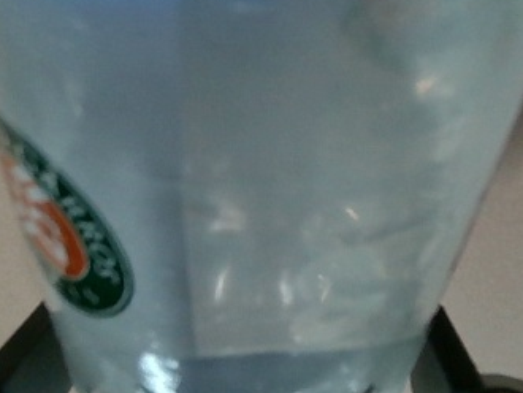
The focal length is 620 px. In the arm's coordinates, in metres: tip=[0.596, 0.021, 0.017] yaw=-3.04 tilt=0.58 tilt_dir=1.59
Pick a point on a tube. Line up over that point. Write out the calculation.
Tube: at (246, 89)
Going straight down, the gripper lands at: (252, 260)
Error right in the picture: about 0.009 m
Error up in the picture: about 0.109 m
Picture right, in the arm's axes = (cos(yaw), sin(yaw)) = (cos(-3.04), sin(-3.04)) = (-0.995, -0.101)
Picture up, in the arm's axes = (-sin(yaw), cos(yaw)) = (0.101, -0.995)
Move = error right * picture right + error up * picture up = 0.009 * (-0.995, -0.101) + 0.109 * (0.101, -0.995) = (0.002, -0.109) m
Target = tip + move = (0.596, 0.021) + (0.002, -0.109) = (0.598, -0.088) m
Length of the move = sqrt(0.002^2 + (-0.109)^2) = 0.109 m
Lined up already (within 0.02 m)? 0.109 >= 0.02, so no
